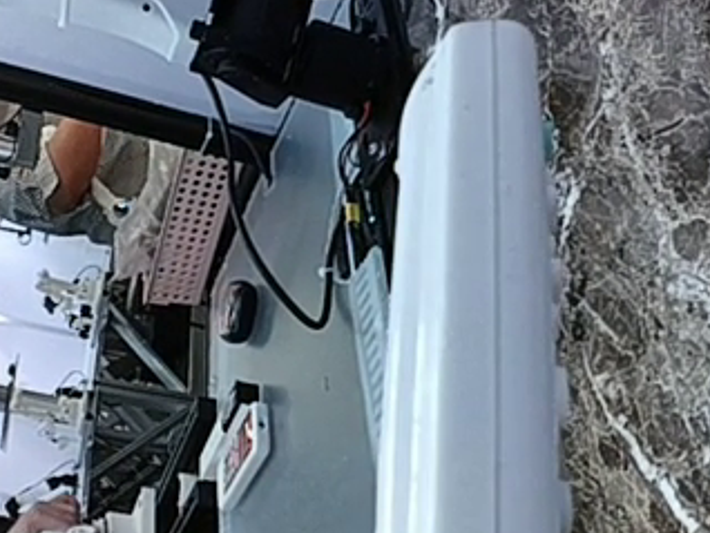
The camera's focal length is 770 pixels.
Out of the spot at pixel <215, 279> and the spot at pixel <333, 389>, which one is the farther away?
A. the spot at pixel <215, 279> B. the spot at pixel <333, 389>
A
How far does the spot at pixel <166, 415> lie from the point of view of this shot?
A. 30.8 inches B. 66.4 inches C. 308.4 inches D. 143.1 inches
D
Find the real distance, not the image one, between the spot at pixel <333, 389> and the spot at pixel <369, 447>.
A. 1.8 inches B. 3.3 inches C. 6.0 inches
B
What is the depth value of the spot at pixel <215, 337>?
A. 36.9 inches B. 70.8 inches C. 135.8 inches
A
